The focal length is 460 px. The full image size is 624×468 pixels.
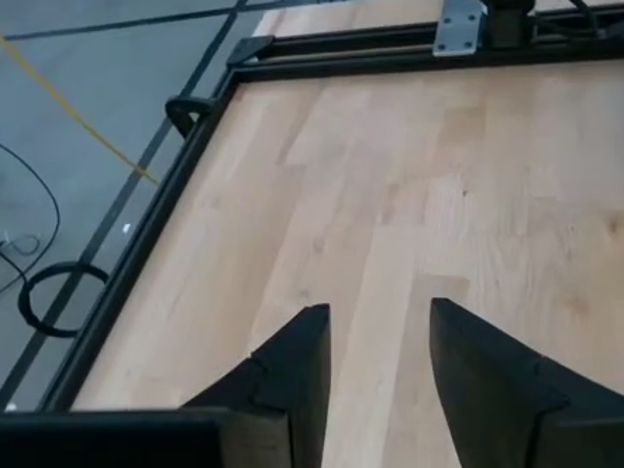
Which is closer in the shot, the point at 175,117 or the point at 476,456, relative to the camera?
the point at 476,456

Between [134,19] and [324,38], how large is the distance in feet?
9.611

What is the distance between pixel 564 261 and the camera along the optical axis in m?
0.371

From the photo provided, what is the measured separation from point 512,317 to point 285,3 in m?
2.618

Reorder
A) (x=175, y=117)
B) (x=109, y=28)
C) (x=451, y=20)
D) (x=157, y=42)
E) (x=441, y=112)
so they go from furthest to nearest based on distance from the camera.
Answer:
(x=109, y=28) > (x=157, y=42) > (x=175, y=117) > (x=451, y=20) > (x=441, y=112)

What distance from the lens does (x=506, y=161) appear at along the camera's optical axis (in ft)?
1.466

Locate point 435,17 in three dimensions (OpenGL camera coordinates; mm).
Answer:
(167, 290, -602)

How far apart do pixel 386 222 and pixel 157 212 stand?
0.883 ft

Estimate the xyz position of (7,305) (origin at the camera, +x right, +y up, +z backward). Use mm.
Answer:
(-1211, -284, -1868)

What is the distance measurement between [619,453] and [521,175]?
43.4 cm

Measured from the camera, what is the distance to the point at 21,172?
240.6 cm

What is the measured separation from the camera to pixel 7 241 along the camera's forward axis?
6.899 feet

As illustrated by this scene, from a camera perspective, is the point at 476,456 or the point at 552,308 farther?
the point at 552,308

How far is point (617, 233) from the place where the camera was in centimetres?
36.9

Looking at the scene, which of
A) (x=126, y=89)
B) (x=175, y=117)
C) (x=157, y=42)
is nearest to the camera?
(x=175, y=117)

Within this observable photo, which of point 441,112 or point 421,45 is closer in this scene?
point 441,112

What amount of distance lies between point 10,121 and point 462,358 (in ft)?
10.836

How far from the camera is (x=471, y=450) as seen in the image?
0.263ft

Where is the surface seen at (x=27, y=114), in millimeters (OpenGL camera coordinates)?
(-1667, 698, -2744)

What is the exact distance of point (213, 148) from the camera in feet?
1.973

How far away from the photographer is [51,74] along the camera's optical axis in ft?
9.664

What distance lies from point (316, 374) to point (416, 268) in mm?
346

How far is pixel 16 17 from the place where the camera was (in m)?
3.736
